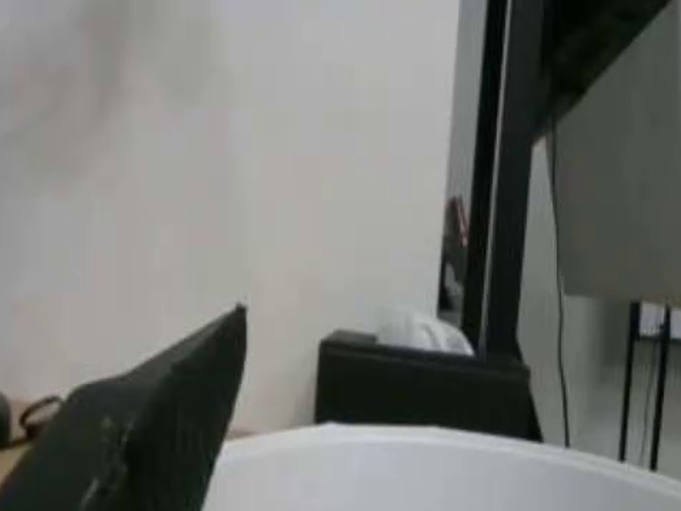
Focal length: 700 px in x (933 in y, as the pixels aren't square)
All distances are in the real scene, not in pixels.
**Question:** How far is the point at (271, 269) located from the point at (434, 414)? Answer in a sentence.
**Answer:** The direct distance between the point at (271, 269) and the point at (434, 414) works out to 23.9 cm.

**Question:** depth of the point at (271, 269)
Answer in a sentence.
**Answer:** The point at (271, 269) lies at roughly 78.1 cm from the camera.

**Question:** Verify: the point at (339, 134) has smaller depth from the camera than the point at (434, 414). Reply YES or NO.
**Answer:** NO

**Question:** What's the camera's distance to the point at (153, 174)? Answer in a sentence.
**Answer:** Measured from the camera, the point at (153, 174) is 79.8 cm away.

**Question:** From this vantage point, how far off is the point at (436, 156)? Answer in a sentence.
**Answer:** The range from the camera to the point at (436, 156) is 76.2 cm.

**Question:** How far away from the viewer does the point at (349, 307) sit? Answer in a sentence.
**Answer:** The camera is separated from the point at (349, 307) by 77.1 cm.

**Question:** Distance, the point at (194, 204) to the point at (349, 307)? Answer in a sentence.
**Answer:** The Euclidean distance from the point at (194, 204) to the point at (349, 307) measures 18.5 cm.

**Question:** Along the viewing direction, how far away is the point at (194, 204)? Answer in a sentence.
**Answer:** From the viewpoint of this photo, the point at (194, 204) is 79.2 cm away.

